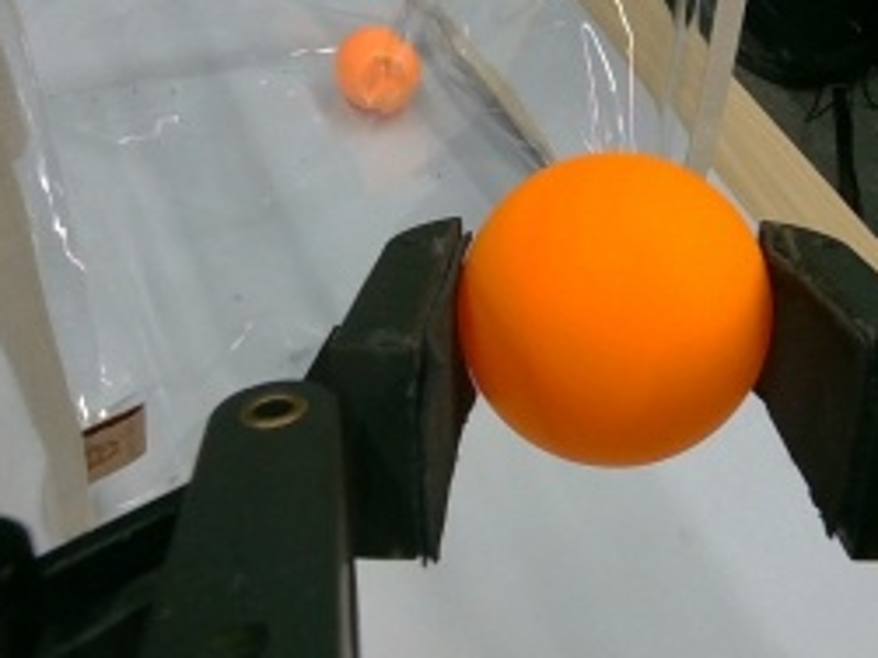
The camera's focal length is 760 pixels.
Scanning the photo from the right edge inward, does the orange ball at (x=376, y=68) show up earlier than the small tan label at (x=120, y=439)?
yes

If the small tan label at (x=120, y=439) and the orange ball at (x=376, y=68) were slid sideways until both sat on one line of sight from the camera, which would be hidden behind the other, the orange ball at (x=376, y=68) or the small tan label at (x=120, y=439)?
the orange ball

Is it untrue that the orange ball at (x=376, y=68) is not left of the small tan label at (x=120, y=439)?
no

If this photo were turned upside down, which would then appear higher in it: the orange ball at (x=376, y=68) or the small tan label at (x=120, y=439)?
the small tan label

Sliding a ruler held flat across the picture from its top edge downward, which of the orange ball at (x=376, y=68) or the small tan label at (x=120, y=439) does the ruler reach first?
the orange ball

